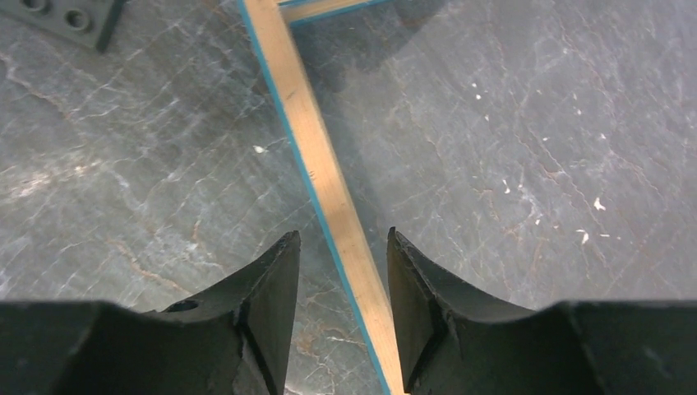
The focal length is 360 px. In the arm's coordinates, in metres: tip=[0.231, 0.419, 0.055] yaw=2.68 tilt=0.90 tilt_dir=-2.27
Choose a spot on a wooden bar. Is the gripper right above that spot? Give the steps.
Wooden bar: at (272, 40)
Spot straight below the gripper: (325, 230)
Offset right in the picture ~ -0.027 m
Offset up in the picture ~ 0.088 m
Picture right, in the arm's axes = (cos(yaw), sin(yaw)) = (cos(2.68), sin(2.68)) = (-0.895, 0.445)
Picture up, in the arm's axes = (-sin(yaw), cos(yaw)) = (-0.445, -0.895)
Move = offset right * picture right + offset up * picture up = -0.027 * (-0.895, 0.445) + 0.088 * (-0.445, -0.895) = (-0.015, -0.091) m
New position = tip + move = (0.231, 0.419) + (-0.015, -0.091) = (0.216, 0.328) m
Distance to move = sqrt((-0.015)**2 + (-0.091)**2) = 0.092 m
Lined up (within 0.02 m)? 0.092 >= 0.02, so no
